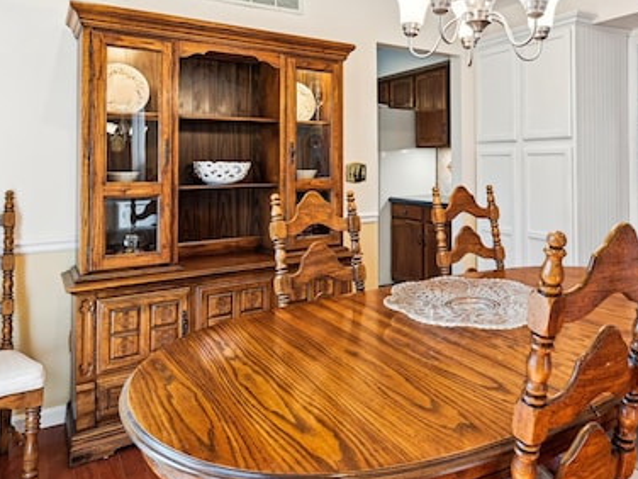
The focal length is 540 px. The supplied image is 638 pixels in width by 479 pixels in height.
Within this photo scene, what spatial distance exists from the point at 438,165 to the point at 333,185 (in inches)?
92.9

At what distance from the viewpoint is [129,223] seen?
8.98 ft

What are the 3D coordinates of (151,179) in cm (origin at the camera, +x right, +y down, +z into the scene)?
(-80, -30, 274)

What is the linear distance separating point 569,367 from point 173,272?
76.8 inches

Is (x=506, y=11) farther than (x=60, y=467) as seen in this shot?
Yes

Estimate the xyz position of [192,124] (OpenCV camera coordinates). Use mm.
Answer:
(-721, -678, 3221)

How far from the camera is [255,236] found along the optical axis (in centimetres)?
334

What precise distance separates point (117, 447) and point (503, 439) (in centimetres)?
217

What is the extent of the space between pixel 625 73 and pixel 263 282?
2881 millimetres

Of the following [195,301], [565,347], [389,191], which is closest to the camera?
[565,347]

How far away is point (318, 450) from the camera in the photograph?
1.03m

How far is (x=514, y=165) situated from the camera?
371 cm

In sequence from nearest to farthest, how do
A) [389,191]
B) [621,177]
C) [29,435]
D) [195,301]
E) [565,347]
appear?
[565,347]
[29,435]
[195,301]
[621,177]
[389,191]

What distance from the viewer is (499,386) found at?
49.3 inches

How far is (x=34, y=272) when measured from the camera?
294 cm

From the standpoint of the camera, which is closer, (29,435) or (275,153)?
(29,435)

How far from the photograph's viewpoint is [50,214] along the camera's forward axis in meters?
2.95

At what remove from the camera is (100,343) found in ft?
8.63

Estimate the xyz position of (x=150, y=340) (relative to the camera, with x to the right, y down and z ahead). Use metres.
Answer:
(-0.78, 0.47, 2.74)

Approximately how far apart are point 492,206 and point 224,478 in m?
1.93

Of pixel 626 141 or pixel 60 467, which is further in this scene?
pixel 626 141

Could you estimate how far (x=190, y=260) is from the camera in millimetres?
3047

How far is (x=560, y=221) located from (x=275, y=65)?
6.83 ft
